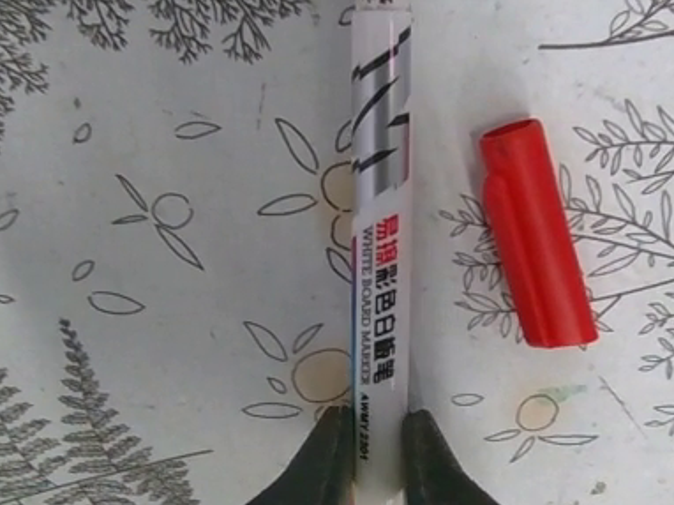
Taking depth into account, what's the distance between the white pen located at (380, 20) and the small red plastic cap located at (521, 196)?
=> 3.7 centimeters
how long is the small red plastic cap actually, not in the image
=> 4.0 centimeters
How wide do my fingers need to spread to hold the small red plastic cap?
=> 1.2 centimeters
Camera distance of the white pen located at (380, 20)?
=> 12.2 centimeters
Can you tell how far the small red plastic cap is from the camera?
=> 12.7 centimeters
